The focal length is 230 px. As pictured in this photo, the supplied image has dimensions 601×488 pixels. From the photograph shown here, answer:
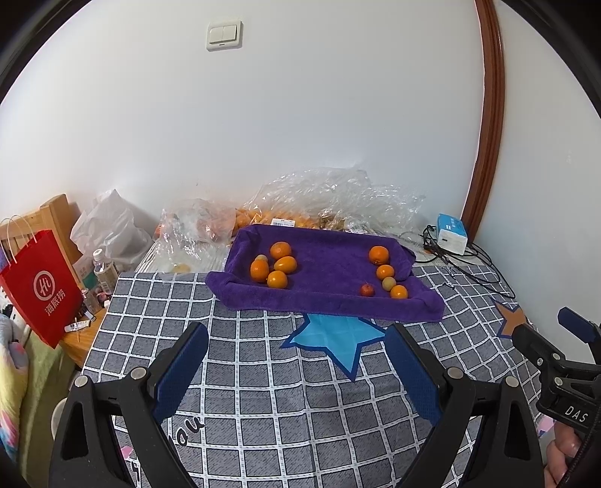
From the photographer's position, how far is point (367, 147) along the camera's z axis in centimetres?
54.5

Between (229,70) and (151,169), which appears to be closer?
(229,70)

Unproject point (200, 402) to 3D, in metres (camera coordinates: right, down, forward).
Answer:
(-0.114, 0.169, 0.219)

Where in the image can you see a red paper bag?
(37, 289)

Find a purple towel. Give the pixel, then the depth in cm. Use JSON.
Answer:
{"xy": [330, 262], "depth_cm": 46.4}

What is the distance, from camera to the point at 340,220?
1.769ft

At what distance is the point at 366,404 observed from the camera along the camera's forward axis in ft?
0.764

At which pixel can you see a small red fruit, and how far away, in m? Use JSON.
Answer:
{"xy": [367, 289], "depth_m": 0.380}

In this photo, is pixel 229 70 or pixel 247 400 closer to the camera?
pixel 247 400

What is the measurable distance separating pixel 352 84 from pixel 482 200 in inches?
21.66

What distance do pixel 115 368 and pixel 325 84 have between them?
711 millimetres

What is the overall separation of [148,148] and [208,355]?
579 millimetres

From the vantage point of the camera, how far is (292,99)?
470 millimetres

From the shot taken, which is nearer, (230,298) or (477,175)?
(230,298)

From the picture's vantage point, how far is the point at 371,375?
0.879 feet

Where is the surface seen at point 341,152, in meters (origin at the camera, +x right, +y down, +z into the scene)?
(0.118, -0.282, 0.553)

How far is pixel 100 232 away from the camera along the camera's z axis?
0.440 meters

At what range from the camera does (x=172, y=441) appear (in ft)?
0.563

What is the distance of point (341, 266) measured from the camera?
45.5 centimetres

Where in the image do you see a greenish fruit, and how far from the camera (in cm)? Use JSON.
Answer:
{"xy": [388, 283], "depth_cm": 39.1}

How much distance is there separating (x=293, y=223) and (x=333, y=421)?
0.415 metres
